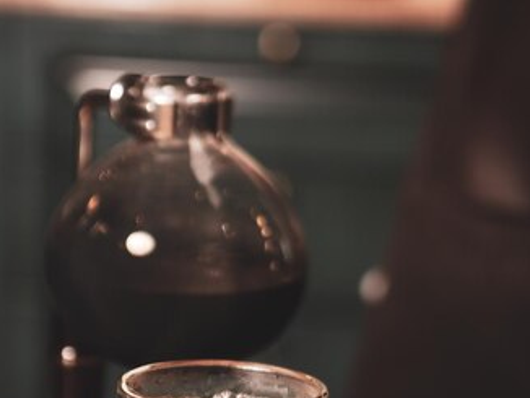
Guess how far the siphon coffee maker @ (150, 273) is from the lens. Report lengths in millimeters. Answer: 876 millimeters
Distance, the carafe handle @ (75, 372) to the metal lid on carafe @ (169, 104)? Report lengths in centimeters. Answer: 12.1 centimeters
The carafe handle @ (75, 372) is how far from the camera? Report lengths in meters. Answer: 0.914 meters
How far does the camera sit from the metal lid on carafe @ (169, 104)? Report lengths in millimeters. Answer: 881 millimeters
